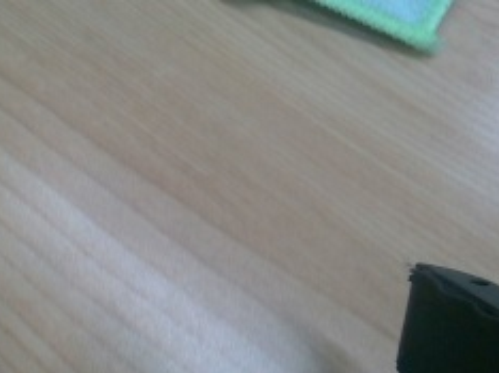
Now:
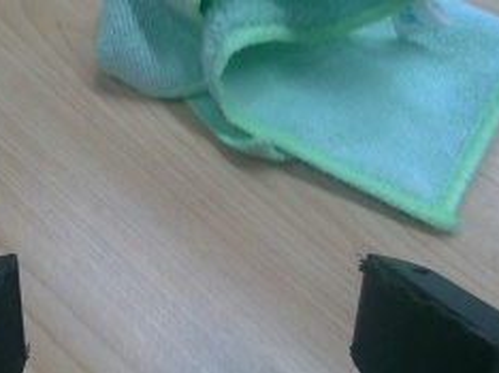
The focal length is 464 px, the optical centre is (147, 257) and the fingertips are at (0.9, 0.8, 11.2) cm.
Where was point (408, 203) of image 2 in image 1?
[390, 25]
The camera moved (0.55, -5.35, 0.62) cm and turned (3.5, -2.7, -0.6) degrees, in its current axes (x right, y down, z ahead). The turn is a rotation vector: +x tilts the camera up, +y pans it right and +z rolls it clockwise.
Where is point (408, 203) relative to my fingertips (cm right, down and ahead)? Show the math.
In image 1: (390, 25)
Lens distortion: small
Without the rotation = (390, 25) rotated by (-3.5, 2.7, 0.6) degrees = (413, 57)
Parallax in y = 57 − 203 = -146 px
Pixels from centre = 57 − 257 = -200 px
Depth = (focal length × move down − pixels from centre × move ahead) / parallax = (464 × (-5.35) − (-200) × 0.62) / (-146) = (-2482.4 − (-124)) / (-146) = -2358.4 / (-146) = 16.2 cm
Right of the camera = (x − centre x) × depth / focal length = (408 − 147) × 16.2 / 464 = 9.1 cm
Down from the camera = (y − centre y) × depth / focal length = (203 − 257) × 16.2 / 464 = -1.9 cm
From the fingertips = (right, down, depth) − fingertips = (9.1, -1.9, 16.2) − (0.9, 0.8, 11.2) = (8.2, -2.7, 5.0) cm
Between the fingers? no
